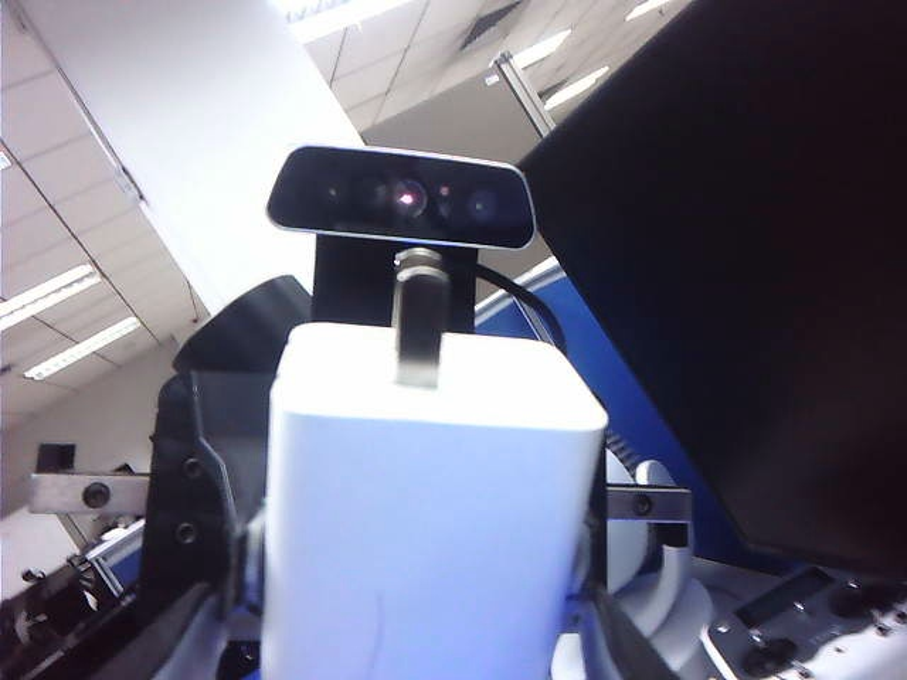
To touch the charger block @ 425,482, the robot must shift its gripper 0.5 cm to the right, 2.7 cm up and 0.6 cm back.
